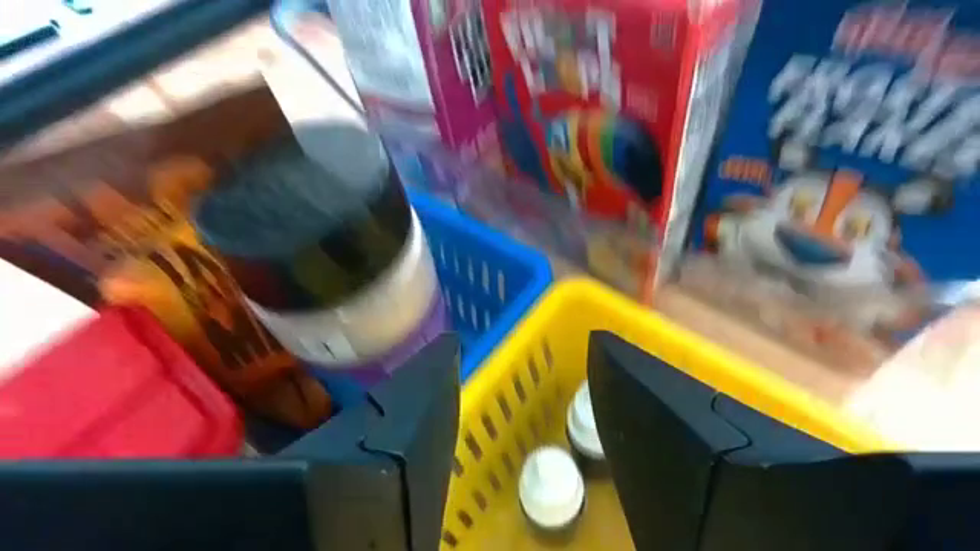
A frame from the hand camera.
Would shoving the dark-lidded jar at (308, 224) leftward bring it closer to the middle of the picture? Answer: no
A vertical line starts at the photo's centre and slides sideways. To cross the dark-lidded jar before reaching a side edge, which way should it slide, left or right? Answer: left
